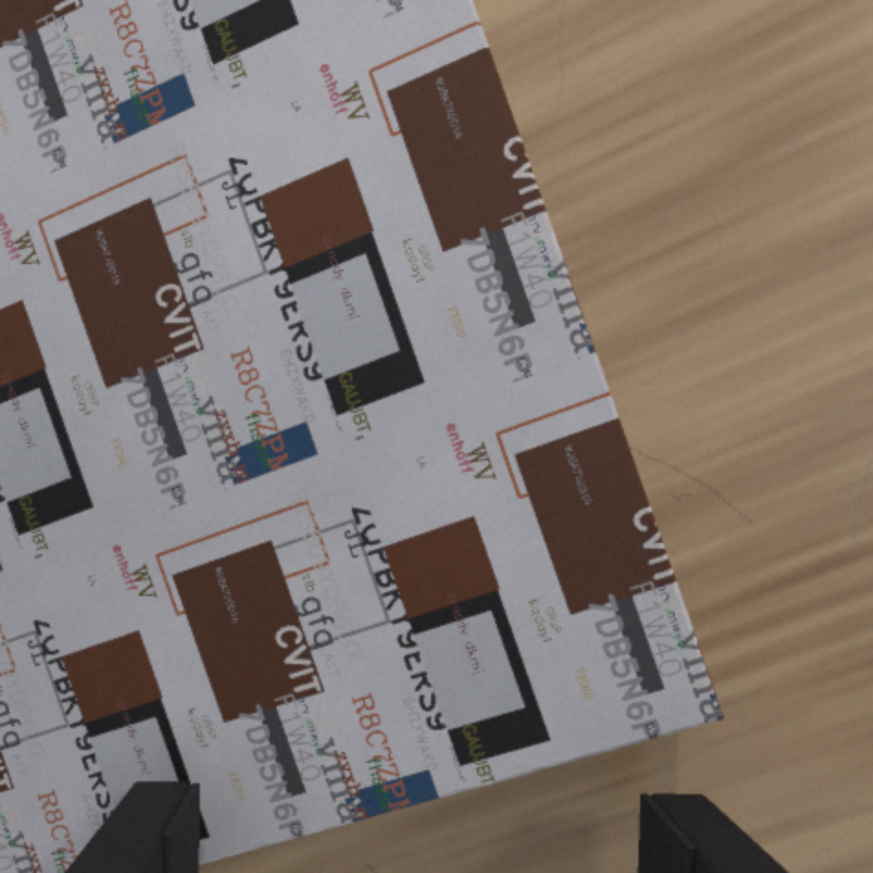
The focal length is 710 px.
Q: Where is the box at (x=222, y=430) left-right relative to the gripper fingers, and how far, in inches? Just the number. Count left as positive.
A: +1.3
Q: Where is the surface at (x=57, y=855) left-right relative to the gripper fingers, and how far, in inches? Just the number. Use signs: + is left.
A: +2.6
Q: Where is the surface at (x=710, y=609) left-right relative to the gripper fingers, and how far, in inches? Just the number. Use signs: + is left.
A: -2.2
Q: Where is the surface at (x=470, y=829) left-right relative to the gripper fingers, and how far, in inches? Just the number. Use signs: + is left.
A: -0.5
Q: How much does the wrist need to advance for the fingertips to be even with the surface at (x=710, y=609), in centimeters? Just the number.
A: 1.6
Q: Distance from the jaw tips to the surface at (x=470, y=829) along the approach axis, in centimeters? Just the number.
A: 2.3
